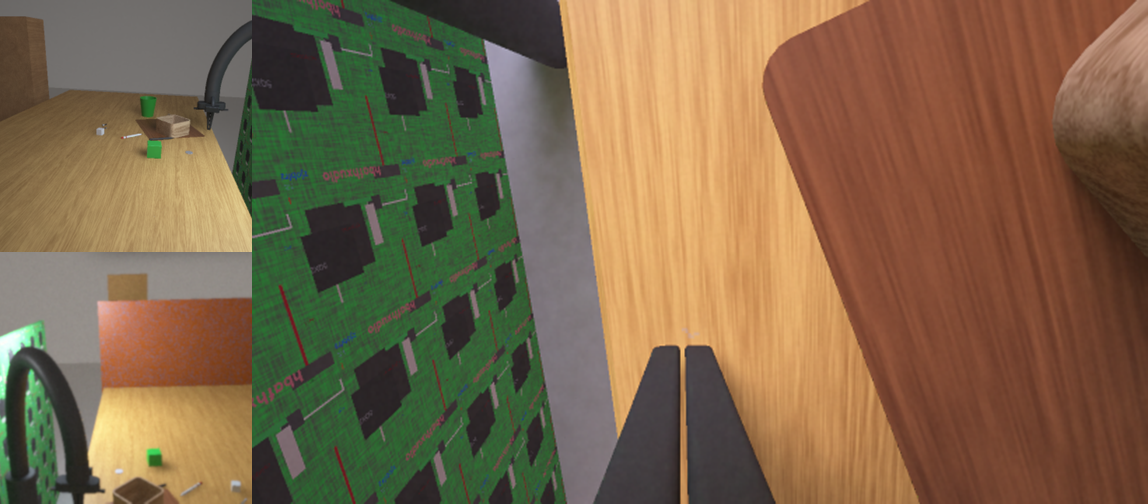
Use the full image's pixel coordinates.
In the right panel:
Could you work out the distance between the surface at (427, 133) and the surface at (534, 458)? No need to be exact. Reply in plain English.
=> Around 0.59m.
how far away is the surface at (371, 207) from the camera in this shot
No need to be exact. Reply in plain English.
=> 0.45m, roughly.
Determine whether the surface at (389, 283) is located at a distance greater than 0.19m from the camera. (yes/no)
=> Yes
the camera and the surface at (534, 458) less than 1m apart? (yes/no)
=> Yes
